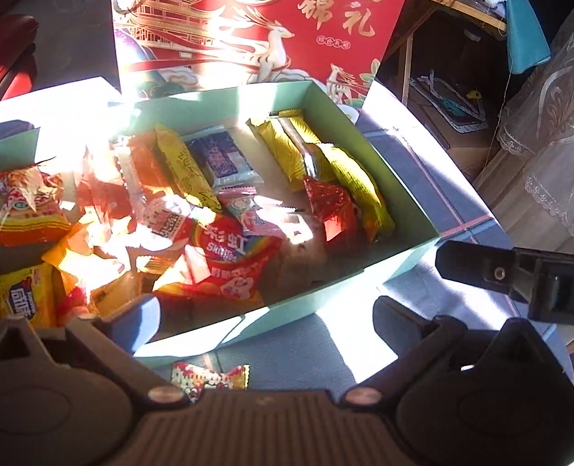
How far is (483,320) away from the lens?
301 mm

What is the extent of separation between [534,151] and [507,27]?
35.9cm

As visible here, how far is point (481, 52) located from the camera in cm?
88.0

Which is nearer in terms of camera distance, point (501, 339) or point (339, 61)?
point (501, 339)

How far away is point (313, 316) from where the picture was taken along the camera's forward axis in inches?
10.69

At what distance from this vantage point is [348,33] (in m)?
0.322

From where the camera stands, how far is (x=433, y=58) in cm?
94.9

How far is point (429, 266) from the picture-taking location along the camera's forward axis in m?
0.324

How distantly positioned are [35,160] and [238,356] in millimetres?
284

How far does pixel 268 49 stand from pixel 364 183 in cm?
18.7

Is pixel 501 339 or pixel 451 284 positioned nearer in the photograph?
pixel 501 339

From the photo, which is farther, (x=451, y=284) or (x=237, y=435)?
(x=451, y=284)

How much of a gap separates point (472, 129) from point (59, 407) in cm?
105.4

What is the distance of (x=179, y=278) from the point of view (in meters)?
0.235

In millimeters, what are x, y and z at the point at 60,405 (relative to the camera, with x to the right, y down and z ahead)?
(-42, 34, 47)

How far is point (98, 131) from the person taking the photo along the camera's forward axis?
0.297 meters

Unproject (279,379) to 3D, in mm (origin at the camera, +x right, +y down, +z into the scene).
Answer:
(-4, 110, 238)

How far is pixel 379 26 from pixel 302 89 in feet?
0.398

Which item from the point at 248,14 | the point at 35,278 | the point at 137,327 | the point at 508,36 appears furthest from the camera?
the point at 508,36

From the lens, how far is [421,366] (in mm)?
72

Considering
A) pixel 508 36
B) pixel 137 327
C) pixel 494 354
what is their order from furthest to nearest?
pixel 508 36
pixel 137 327
pixel 494 354

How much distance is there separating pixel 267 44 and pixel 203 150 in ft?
0.467

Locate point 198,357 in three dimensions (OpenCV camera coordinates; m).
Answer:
(-0.065, 0.094, 0.234)
